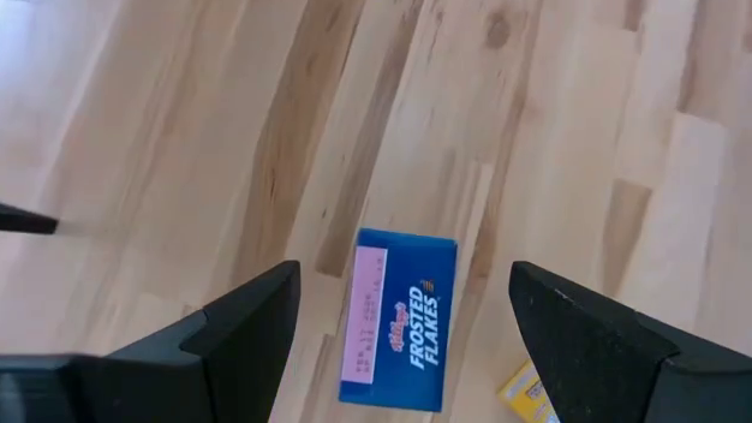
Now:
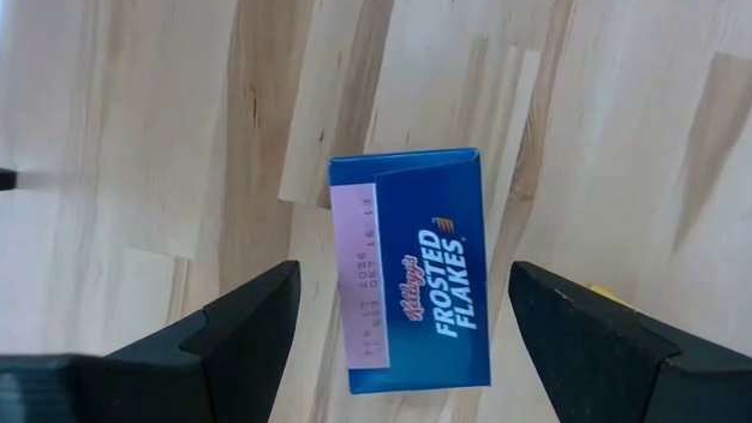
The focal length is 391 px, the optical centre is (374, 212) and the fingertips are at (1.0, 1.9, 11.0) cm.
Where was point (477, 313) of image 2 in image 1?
[439, 353]
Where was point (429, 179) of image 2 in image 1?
[422, 253]
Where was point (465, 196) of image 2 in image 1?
[444, 269]
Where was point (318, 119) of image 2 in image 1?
[323, 199]
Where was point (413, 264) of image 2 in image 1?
[402, 309]
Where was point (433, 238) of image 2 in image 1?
[418, 293]
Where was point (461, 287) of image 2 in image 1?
[432, 332]
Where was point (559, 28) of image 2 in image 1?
[507, 149]
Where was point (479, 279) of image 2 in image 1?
[444, 329]
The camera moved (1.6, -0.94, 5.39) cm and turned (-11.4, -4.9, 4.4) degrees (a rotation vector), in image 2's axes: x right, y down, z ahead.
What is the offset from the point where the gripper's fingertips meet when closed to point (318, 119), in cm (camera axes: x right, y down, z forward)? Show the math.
Match in image 1: (323, 199)
Lens distortion: small
Corrected for the turn = (323, 199) rotated by (11.4, 4.9, -4.4) degrees = (352, 123)
Shift in x = 352 - 318 = 34 px
Pixels from centre = 352 - 374 = -22 px
Depth = (focal length * move right - pixels from centre * move ahead) / shift = (391 * 1.6 - (-22) * 5.39) / 34 = (625.6 - (-118.58)) / 34 = 744.18 / 34 = 21.9 cm
Right of the camera = (x - centre x) * depth / focal length = (318 - 374) * 21.9 / 391 = -3.1 cm
Down from the camera = (y - centre y) * depth / focal length = (119 - 212) * 21.9 / 391 = -5.2 cm
From the fingertips = (right, down, depth) - fingertips = (-3.1, -5.2, 21.9) - (1.0, 1.9, 11.0) = (-4.1, -7.1, 10.9) cm
Between the fingers? no
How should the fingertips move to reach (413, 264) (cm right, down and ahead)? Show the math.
Match in image 1: (402, 309)
Lens distortion: small
Corrected for the turn = (402, 309) rotated by (11.4, 4.9, -4.4) degrees = (439, 226)
Shift in y = 226 - 264 = -38 px
Pixels from centre = 226 - 212 = 14 px
Depth = (focal length * move down - pixels from centre * move ahead) / shift = (391 * (-0.94) - 14 * 5.39) / (-38) = (-367.54 - 75.46) / (-38) = -443 / (-38) = 11.7 cm
Right of the camera = (x - centre x) * depth / focal length = (413 - 374) * 11.7 / 391 = 1.2 cm
Down from the camera = (y - centre y) * depth / focal length = (264 - 212) * 11.7 / 391 = 1.6 cm
From the fingertips = (right, down, depth) - fingertips = (1.2, 1.6, 11.7) - (1.0, 1.9, 11.0) = (0.2, -0.3, 0.7) cm
Between the fingers? maybe
